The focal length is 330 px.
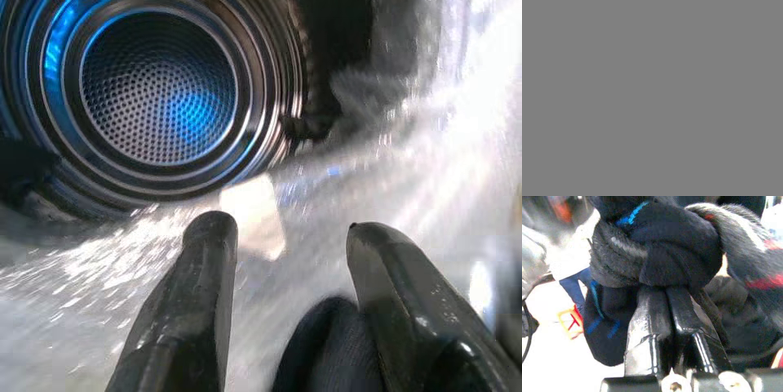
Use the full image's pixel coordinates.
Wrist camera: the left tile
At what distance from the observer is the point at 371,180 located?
229mm

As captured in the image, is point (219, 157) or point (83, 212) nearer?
point (83, 212)

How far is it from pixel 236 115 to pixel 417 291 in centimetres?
72.4

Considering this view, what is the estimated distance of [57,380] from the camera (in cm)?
17.7

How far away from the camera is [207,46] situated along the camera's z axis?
70.9 cm

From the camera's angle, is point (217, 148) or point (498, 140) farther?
point (217, 148)

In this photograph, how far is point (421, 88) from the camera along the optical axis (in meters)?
0.23

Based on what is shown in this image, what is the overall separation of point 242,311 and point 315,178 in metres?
0.10

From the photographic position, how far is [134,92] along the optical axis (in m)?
0.69

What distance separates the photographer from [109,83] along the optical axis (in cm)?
67.4

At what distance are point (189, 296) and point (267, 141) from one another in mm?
699

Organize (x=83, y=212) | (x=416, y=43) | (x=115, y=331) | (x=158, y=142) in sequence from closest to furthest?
(x=115, y=331) → (x=416, y=43) → (x=83, y=212) → (x=158, y=142)

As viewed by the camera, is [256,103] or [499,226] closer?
[499,226]

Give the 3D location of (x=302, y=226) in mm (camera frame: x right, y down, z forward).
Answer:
(25, 19, 215)

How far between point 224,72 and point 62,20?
12.48 inches

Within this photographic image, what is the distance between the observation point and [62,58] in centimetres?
62.4

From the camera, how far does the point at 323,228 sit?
22.0 cm

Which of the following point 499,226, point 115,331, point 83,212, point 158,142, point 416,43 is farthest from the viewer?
point 158,142

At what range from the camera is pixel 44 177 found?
55.9 centimetres

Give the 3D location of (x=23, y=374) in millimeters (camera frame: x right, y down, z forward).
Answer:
(-128, 94, 174)

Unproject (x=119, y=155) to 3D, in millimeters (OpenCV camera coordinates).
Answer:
(-304, -89, 684)

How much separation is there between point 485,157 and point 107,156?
651 millimetres

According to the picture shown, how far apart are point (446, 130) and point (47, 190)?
0.62 meters
